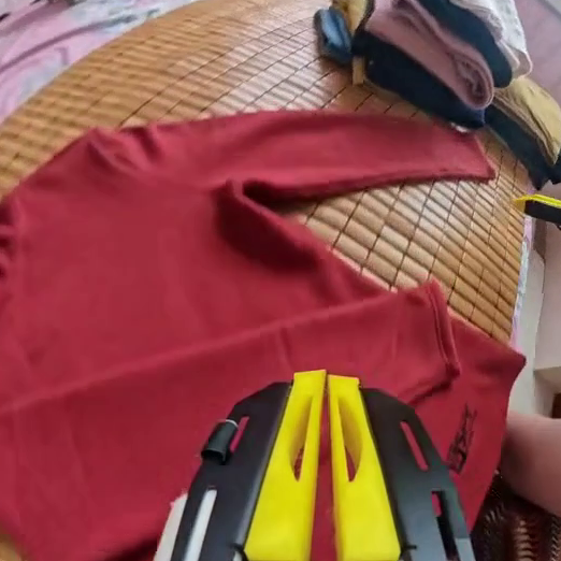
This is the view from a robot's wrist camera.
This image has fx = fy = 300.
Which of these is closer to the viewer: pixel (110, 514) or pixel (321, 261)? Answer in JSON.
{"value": "pixel (110, 514)"}
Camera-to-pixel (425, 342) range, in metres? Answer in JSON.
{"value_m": 0.30}
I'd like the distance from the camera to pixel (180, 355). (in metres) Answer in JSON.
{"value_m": 0.26}
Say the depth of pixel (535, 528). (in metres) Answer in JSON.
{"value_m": 0.25}
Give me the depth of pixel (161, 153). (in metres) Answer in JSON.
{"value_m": 0.34}
